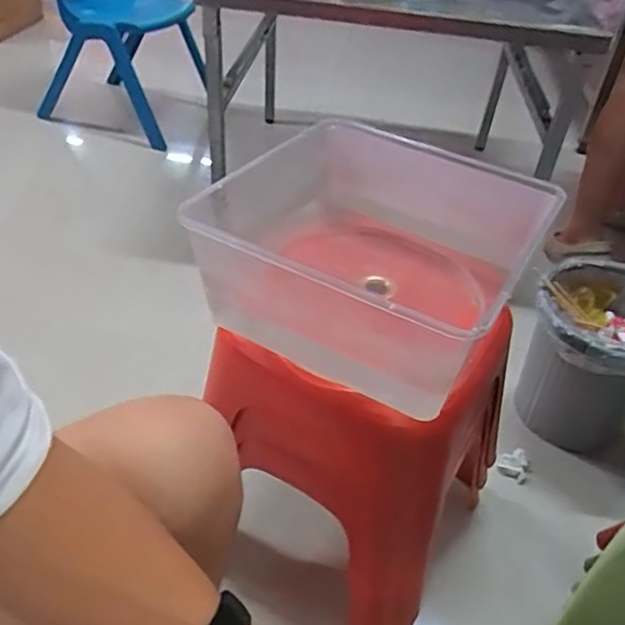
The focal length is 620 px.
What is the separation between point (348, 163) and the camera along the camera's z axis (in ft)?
2.384

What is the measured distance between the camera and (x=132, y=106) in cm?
184.4

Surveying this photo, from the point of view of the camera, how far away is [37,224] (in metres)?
1.943

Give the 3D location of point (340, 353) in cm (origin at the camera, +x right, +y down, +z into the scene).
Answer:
(2.5, 3.7, 55.0)

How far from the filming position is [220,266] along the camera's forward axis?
1.890 feet

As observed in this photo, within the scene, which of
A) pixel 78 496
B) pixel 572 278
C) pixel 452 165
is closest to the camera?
pixel 78 496

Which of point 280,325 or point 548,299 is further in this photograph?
point 548,299

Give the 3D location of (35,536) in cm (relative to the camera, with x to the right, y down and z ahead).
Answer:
(-15.3, 12.3, 34.5)

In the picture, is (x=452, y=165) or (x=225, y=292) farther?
(x=452, y=165)

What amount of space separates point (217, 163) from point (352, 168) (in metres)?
0.776

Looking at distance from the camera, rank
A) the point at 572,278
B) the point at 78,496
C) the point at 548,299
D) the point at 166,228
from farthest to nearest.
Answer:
the point at 166,228
the point at 572,278
the point at 548,299
the point at 78,496

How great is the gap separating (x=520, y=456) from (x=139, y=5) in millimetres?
1688

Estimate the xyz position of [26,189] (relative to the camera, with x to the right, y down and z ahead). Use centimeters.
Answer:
(-90.0, -38.8, 197.8)

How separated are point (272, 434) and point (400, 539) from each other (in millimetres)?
179

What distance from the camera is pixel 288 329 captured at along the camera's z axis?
0.572 metres

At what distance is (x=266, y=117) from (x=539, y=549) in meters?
1.631

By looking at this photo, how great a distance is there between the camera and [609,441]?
1090mm

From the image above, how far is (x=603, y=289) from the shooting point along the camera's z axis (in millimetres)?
1109

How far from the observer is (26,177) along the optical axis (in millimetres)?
1993

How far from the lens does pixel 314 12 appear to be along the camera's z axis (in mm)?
1116

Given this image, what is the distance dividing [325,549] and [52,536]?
60.1 cm

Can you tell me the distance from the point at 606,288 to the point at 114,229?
136.0 centimetres

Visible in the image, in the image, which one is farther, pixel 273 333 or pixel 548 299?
pixel 548 299
